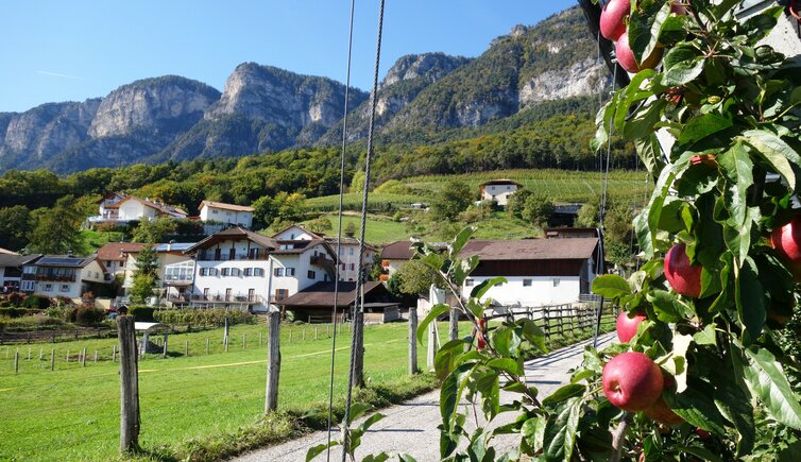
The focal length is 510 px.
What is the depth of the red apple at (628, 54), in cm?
103.9
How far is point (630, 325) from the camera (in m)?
1.03
